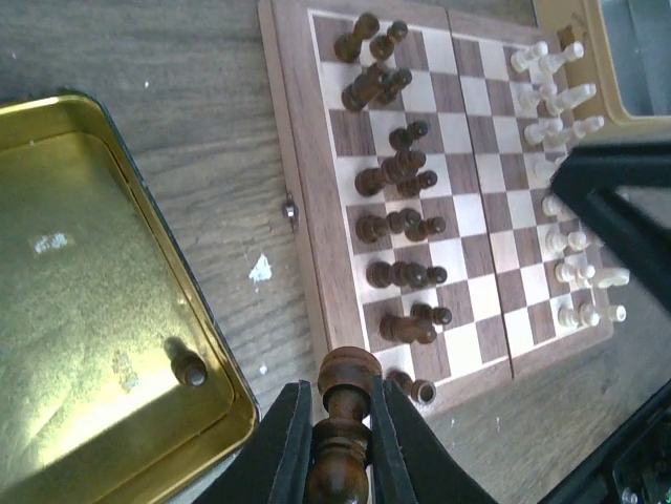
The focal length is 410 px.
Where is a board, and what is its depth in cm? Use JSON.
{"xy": [499, 293], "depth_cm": 30.9}
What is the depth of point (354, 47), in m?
0.26
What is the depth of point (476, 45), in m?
0.33
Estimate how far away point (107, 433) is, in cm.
20.2
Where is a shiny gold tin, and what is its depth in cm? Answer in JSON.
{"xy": [103, 307], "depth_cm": 20.9}
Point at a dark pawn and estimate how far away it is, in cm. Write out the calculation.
Pixel: (402, 139)
Edges: (390, 144), (428, 127)
Size in pixels = √((428 - 390)² + (144 - 127)²) = 42 px
Actual size ≈ 2.8 cm
Distance = focal length · actual size / size in pixels = 410 · 2.8 / 42 = 27.3 cm
